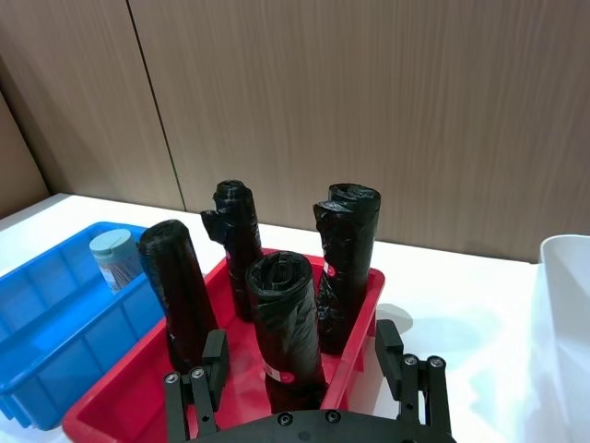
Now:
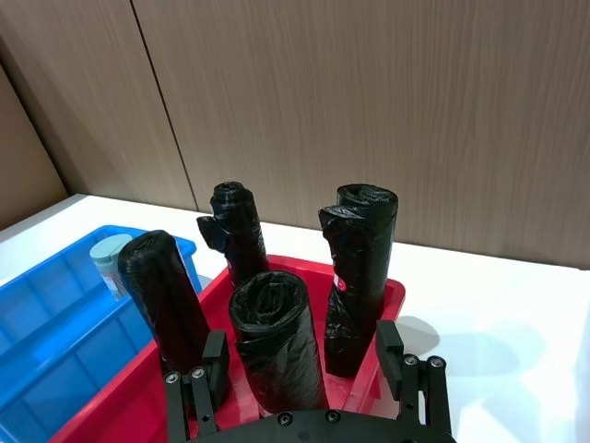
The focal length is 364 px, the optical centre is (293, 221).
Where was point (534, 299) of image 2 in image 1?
[493, 288]
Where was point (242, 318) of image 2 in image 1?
[259, 286]
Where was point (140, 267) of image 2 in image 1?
[159, 250]
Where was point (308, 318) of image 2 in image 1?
[312, 288]
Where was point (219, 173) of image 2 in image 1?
[209, 176]
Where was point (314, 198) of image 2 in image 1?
[300, 199]
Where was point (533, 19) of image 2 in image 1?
[490, 50]
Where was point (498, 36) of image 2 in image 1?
[462, 61]
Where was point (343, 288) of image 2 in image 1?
[332, 274]
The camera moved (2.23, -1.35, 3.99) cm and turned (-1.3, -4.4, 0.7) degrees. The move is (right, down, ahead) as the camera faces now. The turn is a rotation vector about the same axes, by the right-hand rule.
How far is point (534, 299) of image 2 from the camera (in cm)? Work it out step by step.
Same point in image 1: (493, 288)
Lens distortion: small
Corrected for the turn = (493, 288) rotated by (1.3, 4.4, -0.7) degrees = (531, 280)
Disparity in y = 280 - 299 = -19 px
Pixels from centre = 280 - 221 = 59 px
Depth = (focal length * move down - pixels from centre * move ahead) / disparity = (364 * (-1.35) - 59 * 3.99) / (-19) = (-491.4 - 235.41) / (-19) = -726.81 / (-19) = 38.3 cm
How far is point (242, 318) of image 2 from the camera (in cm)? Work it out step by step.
Same point in image 1: (259, 286)
Lens distortion: small
Corrected for the turn = (259, 286) rotated by (1.3, 4.4, -0.7) degrees = (288, 277)
Disparity in x = 288 - 242 = 46 px
Pixels from centre = 288 - 293 = -5 px
Depth = (focal length * move right - pixels from centre * move ahead) / disparity = (364 * 2.23 - (-5) * 3.99) / 46 = (811.72 - (-19.95)) / 46 = 831.67 / 46 = 18.1 cm
